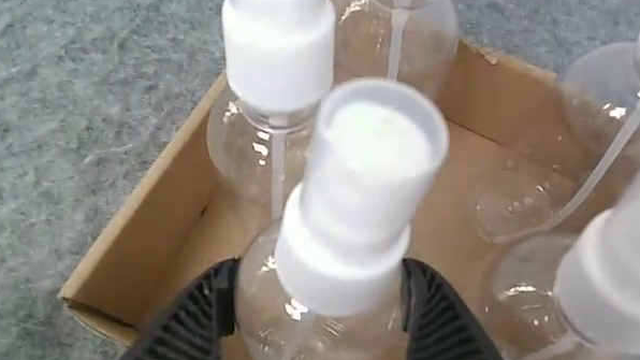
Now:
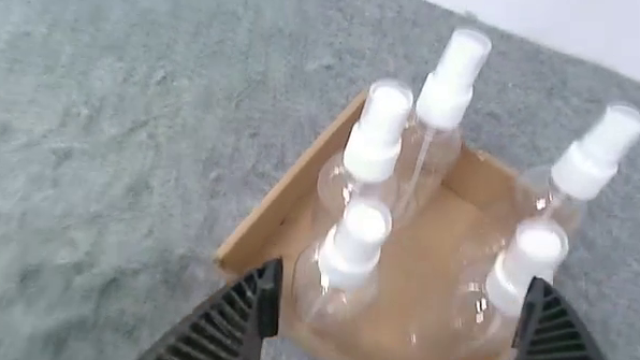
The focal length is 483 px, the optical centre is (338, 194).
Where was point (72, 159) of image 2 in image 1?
out of view
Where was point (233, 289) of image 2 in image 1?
on the gripper
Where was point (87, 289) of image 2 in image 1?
out of view
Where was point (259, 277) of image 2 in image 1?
on the gripper
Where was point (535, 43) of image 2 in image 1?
out of view
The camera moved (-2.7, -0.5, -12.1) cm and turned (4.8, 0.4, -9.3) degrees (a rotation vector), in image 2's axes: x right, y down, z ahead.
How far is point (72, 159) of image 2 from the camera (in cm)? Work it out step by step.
In image 1: out of view, so can't triangulate
Depth: about 36.0 cm
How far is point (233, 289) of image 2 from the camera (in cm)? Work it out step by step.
In image 1: it moves with the camera, so can't triangulate
Depth: about 11.7 cm
